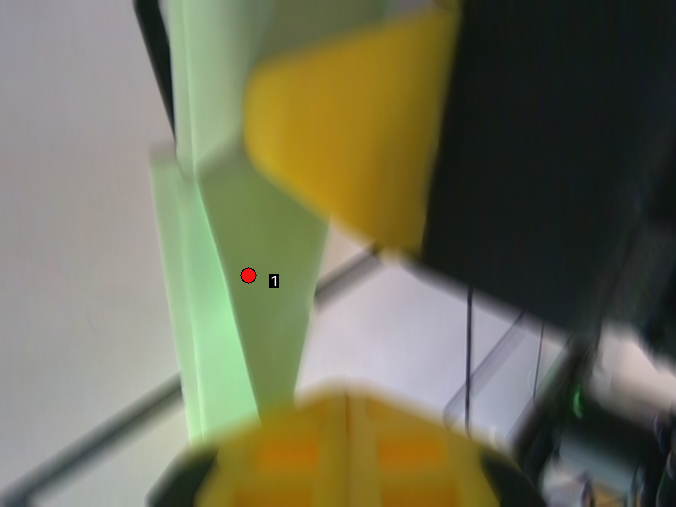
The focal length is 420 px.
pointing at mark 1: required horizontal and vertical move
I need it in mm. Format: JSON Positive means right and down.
{"right_mm": -19, "down_mm": -31}
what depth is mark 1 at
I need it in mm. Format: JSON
{"answer_mm": 84}
